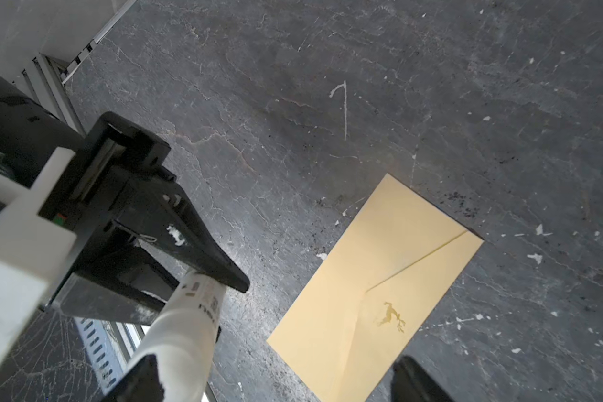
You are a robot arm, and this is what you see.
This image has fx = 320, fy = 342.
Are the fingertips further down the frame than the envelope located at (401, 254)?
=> yes
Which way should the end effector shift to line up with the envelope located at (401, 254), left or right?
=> right
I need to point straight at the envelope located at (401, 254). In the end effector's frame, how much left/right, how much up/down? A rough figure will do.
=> right by 13 cm, then down by 12 cm
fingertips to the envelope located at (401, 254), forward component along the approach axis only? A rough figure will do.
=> 20 cm
